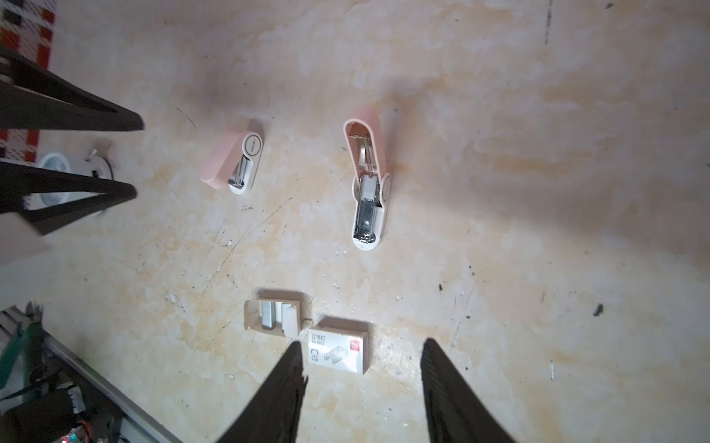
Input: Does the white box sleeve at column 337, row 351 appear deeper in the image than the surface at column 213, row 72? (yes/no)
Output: No
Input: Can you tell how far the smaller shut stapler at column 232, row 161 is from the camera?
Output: Roughly 25 cm.
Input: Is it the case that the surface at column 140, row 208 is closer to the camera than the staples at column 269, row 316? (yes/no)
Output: No
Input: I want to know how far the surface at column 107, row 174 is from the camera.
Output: Somewhere near 37 cm.
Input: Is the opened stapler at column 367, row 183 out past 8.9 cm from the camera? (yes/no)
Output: Yes
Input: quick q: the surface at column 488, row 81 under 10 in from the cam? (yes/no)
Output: Yes
